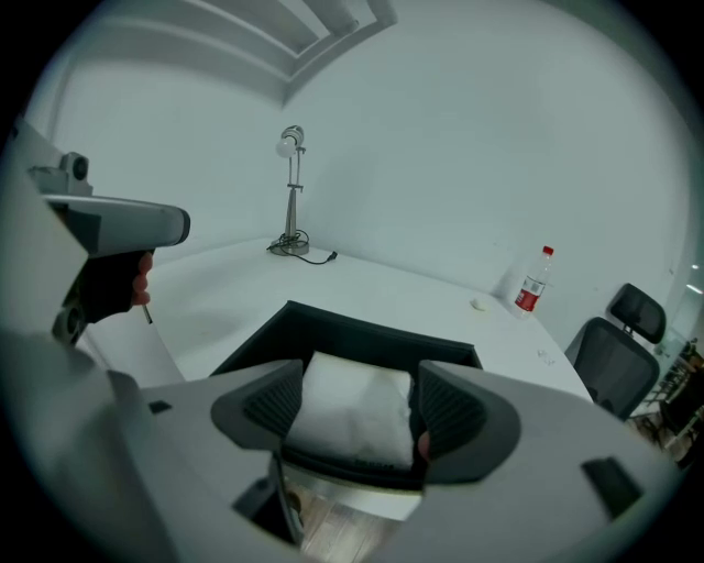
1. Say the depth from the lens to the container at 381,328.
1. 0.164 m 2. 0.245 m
1
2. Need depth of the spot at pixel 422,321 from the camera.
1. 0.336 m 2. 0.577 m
1
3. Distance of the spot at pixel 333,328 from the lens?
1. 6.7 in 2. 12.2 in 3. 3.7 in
1
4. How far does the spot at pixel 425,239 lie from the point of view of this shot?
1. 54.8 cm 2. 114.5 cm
1
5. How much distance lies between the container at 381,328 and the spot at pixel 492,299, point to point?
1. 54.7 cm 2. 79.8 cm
1
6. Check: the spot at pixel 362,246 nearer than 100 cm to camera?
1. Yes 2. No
1
